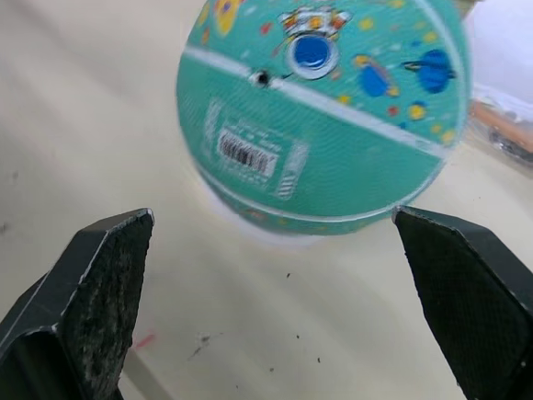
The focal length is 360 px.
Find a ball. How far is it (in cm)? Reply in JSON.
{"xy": [303, 74], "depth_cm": 15.1}
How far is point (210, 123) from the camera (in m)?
0.177
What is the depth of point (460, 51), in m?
0.162
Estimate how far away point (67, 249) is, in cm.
6.9
